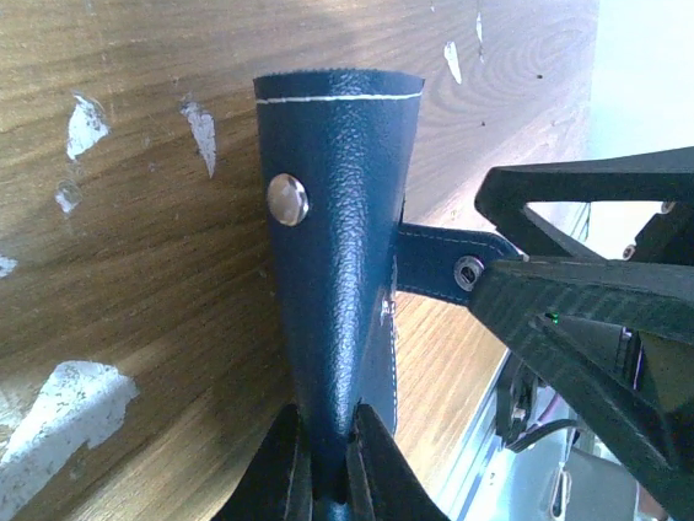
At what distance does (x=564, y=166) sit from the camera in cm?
14.3

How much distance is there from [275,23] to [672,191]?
11.6 centimetres

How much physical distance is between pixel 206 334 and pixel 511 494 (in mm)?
454

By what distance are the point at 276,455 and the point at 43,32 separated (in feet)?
0.231

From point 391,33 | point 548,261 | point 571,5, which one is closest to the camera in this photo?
point 548,261

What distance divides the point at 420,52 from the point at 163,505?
158 millimetres

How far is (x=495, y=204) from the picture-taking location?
0.499 feet

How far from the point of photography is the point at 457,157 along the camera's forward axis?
0.216 metres

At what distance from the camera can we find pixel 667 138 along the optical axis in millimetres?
572

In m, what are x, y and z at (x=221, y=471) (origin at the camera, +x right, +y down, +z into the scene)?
(-0.030, 0.050, 0.113)

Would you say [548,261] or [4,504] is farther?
[548,261]

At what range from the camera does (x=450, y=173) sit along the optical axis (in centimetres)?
21.2

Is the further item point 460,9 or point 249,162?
point 460,9

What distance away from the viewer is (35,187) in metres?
0.069

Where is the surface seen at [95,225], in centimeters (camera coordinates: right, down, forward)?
(-4.2, -0.6, 7.8)

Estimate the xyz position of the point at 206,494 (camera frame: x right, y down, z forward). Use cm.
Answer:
(-3.3, 5.5, 11.0)

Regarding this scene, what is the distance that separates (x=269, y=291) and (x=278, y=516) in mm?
66

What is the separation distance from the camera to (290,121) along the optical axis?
69mm

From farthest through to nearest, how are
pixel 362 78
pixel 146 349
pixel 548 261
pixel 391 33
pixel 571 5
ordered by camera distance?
pixel 571 5
pixel 391 33
pixel 548 261
pixel 146 349
pixel 362 78

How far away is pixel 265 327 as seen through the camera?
12.0 cm

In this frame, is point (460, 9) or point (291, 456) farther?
point (460, 9)

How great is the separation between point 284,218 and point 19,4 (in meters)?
0.047

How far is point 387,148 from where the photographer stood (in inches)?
3.01
